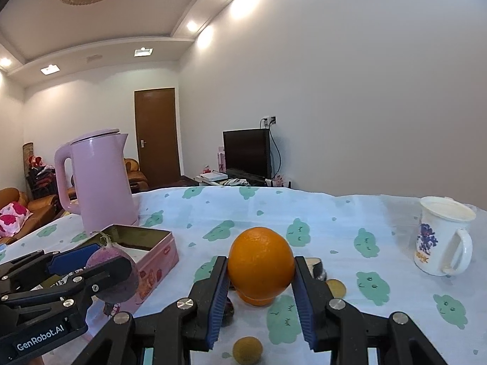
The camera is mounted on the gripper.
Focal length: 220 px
The spot occupied by the tall pink kettle located at x=106, y=203 is where the orange located at x=260, y=265 needs to end up; what move in the camera's left/right, up/down and forward/back directions gets it there?
left: 0.315 meters / up: 0.035 meters / forward: 0.268 meters
Horizontal direction for moving the white printed mug to the radish? (left/right)
left
Is the white printed mug a place that the orange located at x=260, y=265 reaches by moving closer to the camera or farther from the camera?
farther
Which is it for the radish to reach the tall pink kettle: farther from the camera, or closer to it?
farther
Is the width of the orange located at x=260, y=265 too great for fingers that open to 0.07 meters?
no
In the wrist camera image, which vertical direction is the radish from the tall pink kettle? Reply with down or up.
down
